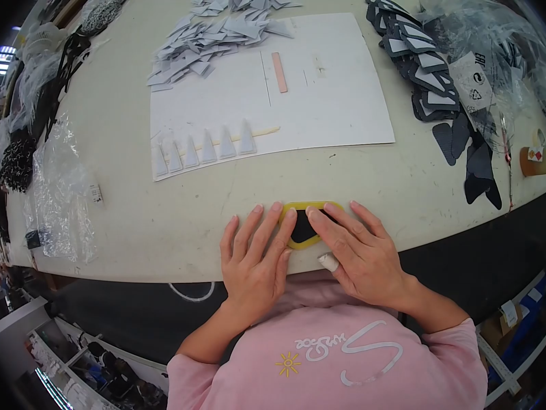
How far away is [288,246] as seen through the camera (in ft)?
0.90

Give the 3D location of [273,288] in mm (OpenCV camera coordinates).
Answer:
(0, 110, 261)

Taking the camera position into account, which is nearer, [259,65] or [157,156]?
[259,65]

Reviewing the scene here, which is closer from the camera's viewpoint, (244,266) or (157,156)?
(244,266)

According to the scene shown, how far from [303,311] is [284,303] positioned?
88mm

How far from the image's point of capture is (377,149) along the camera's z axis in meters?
0.25

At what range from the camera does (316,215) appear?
232 millimetres

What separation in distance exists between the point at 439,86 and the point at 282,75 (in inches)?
9.00

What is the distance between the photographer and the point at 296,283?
36.8 cm

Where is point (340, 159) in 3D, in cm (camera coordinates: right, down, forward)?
(8.8, -5.9, 26.1)

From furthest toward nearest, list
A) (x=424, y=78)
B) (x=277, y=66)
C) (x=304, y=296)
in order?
(x=304, y=296), (x=277, y=66), (x=424, y=78)

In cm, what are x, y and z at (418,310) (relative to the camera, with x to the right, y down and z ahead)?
(21.0, 15.4, 22.2)

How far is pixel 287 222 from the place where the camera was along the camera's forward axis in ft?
0.85

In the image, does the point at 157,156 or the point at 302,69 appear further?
the point at 157,156

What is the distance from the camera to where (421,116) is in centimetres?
22.8

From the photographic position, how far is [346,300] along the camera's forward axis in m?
0.32

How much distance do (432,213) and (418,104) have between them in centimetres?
16.4

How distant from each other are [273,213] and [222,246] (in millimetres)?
82

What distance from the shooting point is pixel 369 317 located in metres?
0.22

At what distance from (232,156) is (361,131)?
0.579 feet

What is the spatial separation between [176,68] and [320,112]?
24.5cm

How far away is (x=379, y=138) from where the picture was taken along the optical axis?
0.807 feet

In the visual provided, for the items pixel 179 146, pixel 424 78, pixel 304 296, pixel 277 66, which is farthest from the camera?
pixel 304 296
